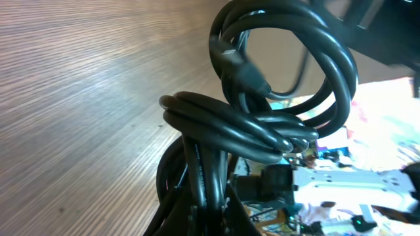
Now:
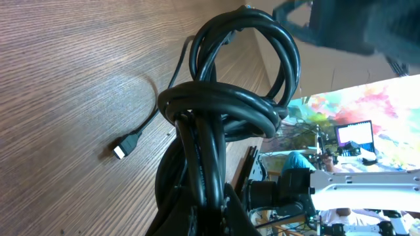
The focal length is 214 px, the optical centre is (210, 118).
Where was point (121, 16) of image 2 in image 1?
[118, 11]
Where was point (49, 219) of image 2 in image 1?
[50, 197]
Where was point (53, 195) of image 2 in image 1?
[54, 173]
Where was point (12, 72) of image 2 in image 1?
[19, 54]
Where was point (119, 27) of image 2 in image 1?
[117, 21]
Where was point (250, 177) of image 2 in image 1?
[235, 172]
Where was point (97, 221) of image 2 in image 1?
[94, 203]
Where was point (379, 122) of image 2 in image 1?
[353, 127]
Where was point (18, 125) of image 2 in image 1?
[23, 105]
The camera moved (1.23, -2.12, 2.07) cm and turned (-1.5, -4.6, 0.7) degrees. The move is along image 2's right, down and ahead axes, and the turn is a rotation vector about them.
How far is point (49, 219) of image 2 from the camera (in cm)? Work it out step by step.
In image 1: (50, 197)
Lens distortion: small
Corrected for the turn = (50, 197) rotated by (1.5, 4.6, -0.7) degrees = (77, 188)
Shift in y = 188 - 219 = -31 px
Pixels from centre = 188 - 118 = 70 px
Depth = (focal length * move down - pixels from centre * move ahead) / shift = (214 * (-2.12) - 70 * 2.07) / (-31) = (-453.68 - 144.9) / (-31) = -598.58 / (-31) = 19.3 cm
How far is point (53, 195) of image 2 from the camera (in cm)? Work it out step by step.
In image 1: (54, 173)
Lens distortion: small
Corrected for the turn = (54, 173) rotated by (1.5, 4.6, -0.7) degrees = (80, 166)
Shift in y = 166 - 195 = -29 px
Pixels from centre = 166 - 118 = 48 px
Depth = (focal length * move down - pixels from centre * move ahead) / shift = (214 * (-2.12) - 48 * 2.07) / (-29) = (-453.68 - 99.36) / (-29) = -553.04 / (-29) = 19.1 cm
